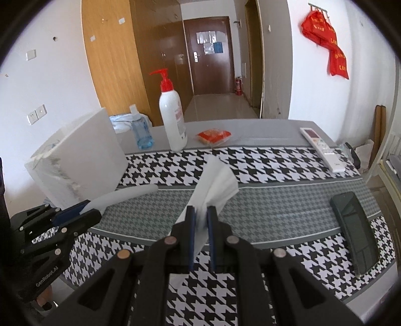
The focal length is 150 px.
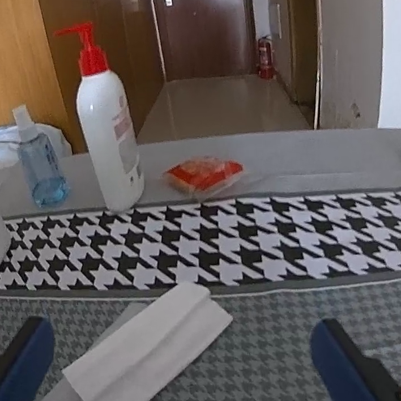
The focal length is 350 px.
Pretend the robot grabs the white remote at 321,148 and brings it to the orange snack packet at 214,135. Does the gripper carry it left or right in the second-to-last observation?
left

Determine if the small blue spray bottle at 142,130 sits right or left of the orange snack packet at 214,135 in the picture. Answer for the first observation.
left

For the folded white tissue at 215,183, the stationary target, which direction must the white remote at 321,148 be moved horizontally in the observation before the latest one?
left

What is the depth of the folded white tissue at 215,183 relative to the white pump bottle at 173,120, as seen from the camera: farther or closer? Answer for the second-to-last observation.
closer

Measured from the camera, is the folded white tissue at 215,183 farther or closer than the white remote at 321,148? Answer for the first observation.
closer

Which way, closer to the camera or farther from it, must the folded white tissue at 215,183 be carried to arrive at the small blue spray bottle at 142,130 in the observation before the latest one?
farther

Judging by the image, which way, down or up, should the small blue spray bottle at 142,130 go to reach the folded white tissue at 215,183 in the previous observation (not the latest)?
down

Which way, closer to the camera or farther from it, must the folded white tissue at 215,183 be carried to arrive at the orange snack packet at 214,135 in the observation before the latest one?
farther

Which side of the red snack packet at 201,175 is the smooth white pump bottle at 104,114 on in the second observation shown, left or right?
left

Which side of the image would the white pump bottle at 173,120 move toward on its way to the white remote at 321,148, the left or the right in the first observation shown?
right

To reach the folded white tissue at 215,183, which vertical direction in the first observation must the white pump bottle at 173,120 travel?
down

